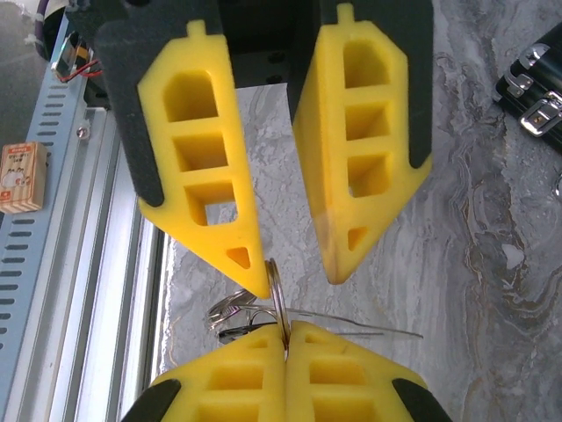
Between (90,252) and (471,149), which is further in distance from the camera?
(471,149)

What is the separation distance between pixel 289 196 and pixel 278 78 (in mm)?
177

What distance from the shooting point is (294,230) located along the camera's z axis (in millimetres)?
291

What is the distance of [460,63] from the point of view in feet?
1.194

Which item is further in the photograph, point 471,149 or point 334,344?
point 471,149

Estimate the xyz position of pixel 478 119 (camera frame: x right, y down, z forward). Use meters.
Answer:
(0.195, -0.092, 0.338)

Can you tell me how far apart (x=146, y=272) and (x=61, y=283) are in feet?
0.219

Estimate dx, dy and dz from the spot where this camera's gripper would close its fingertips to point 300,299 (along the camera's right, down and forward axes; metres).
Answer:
(0.014, 0.034, 0.177)

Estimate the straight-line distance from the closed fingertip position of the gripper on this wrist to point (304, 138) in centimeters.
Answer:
5.9

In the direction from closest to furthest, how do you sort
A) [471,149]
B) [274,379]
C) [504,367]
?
[274,379] → [504,367] → [471,149]

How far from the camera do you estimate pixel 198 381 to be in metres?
0.064

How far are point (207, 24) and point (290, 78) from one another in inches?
2.08

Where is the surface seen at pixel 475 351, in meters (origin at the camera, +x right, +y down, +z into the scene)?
(0.148, 0.107, 0.260)

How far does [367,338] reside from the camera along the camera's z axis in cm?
26.1

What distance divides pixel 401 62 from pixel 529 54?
0.301 metres

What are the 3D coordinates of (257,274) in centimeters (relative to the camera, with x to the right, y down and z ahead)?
(-0.6, 1.5, 8.4)

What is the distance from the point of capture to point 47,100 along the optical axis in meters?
0.332

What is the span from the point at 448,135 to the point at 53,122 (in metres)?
0.379

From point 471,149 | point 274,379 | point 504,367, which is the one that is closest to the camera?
point 274,379

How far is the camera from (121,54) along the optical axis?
6.9cm

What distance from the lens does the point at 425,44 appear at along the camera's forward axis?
7.7 cm

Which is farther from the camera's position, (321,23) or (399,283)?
(399,283)

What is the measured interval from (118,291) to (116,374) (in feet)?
0.199

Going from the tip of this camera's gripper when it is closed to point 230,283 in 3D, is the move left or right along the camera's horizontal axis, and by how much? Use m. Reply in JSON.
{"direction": "left", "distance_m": 0.042}

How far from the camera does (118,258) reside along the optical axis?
279 mm

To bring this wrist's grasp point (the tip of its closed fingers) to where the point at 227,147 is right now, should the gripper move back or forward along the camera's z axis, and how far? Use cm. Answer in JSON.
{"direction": "back", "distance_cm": 1.7}

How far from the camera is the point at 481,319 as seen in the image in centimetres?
26.8
